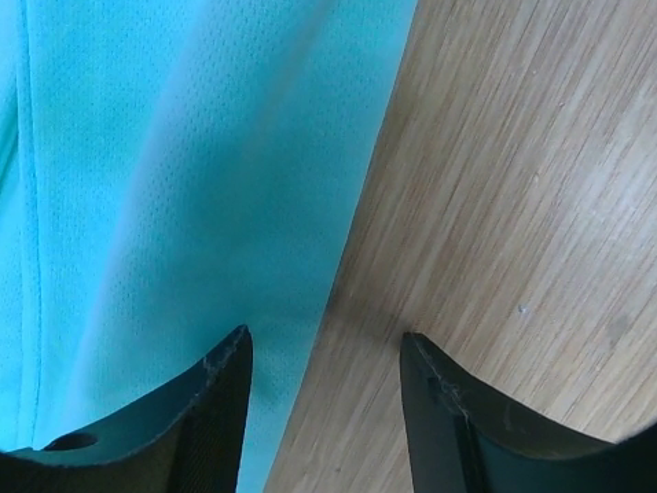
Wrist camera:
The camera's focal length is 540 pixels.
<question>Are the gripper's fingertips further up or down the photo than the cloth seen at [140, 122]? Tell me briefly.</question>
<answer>In the photo, the gripper's fingertips appear further down.</answer>
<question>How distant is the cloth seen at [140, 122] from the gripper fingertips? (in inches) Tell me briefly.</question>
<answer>From the fingertips, the distance to the cloth seen at [140, 122] comes to 3.0 in.</answer>
